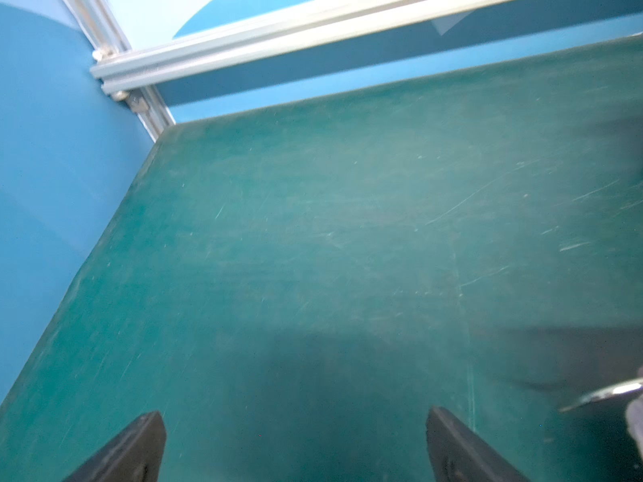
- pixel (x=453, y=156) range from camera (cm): 26
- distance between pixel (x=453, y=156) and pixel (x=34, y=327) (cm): 42
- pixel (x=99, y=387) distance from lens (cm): 18
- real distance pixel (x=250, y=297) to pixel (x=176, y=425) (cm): 9
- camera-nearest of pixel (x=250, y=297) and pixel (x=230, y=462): pixel (x=230, y=462)
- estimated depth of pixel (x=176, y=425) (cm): 16
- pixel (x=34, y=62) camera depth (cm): 27
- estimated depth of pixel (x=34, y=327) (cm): 23
